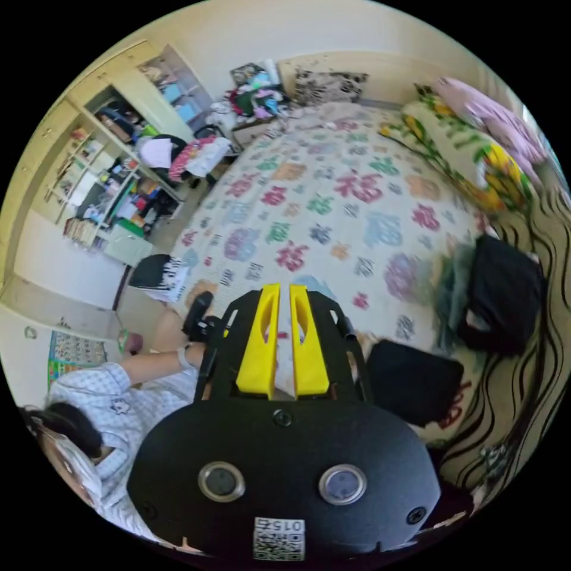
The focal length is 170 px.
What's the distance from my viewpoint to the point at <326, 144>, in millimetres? 668 millimetres
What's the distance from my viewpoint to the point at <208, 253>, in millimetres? 676 millimetres
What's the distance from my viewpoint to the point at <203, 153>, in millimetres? 974 millimetres
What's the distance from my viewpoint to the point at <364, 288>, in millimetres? 424 millimetres
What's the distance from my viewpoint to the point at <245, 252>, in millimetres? 599 millimetres
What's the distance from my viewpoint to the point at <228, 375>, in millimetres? 61 millimetres
